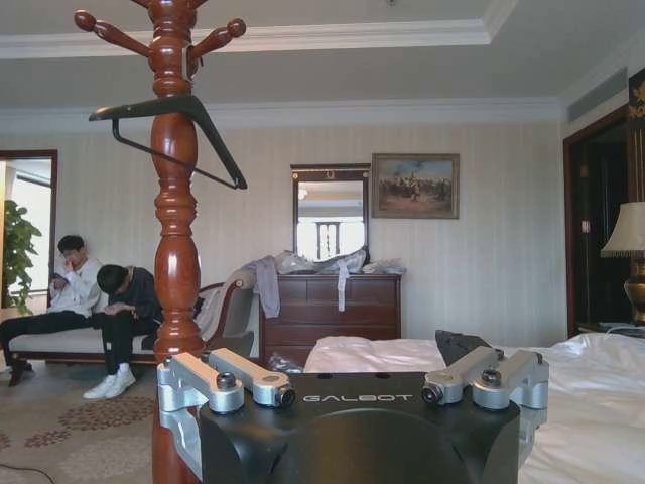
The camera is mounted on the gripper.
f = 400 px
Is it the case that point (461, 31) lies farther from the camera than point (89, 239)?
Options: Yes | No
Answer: No
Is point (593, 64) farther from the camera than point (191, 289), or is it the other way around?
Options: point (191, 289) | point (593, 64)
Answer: point (593, 64)
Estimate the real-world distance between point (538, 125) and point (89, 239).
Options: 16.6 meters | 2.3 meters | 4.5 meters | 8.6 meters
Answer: 4.5 meters
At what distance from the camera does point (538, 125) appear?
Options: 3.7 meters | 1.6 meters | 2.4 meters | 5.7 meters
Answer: 3.7 meters
